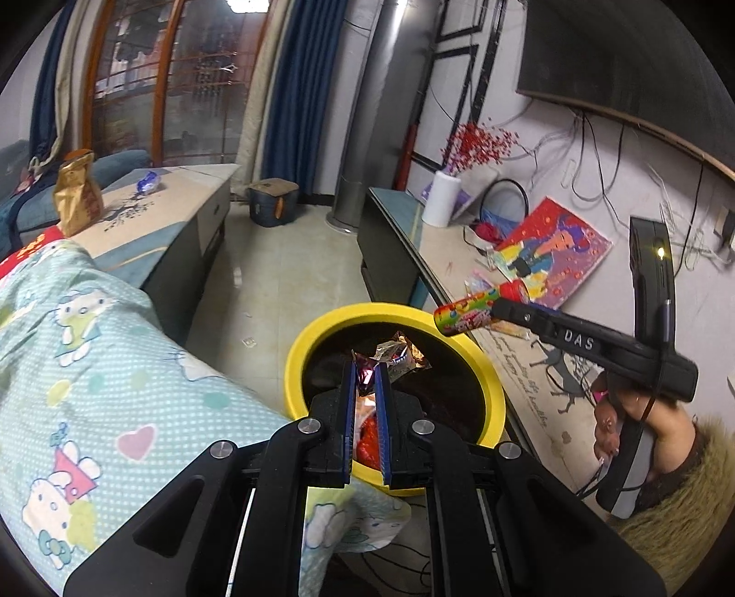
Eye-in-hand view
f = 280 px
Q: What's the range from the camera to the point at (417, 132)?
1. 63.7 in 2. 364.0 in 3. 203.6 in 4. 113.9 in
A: 1. 63.7 in
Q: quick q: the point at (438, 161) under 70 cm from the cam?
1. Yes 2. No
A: 2. No
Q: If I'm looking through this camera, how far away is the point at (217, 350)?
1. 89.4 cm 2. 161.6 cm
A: 1. 89.4 cm
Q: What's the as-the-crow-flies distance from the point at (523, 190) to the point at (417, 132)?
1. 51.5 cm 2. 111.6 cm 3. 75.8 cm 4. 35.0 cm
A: 2. 111.6 cm
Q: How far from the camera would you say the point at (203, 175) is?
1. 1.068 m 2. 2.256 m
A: 1. 1.068 m
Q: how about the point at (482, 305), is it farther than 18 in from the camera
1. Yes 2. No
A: 2. No
